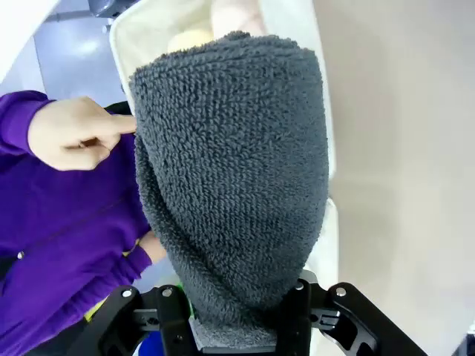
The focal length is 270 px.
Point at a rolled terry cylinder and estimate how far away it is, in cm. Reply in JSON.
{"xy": [231, 179], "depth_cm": 7.9}
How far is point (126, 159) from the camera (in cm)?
58.0
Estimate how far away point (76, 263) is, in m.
0.475
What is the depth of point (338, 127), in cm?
33.1
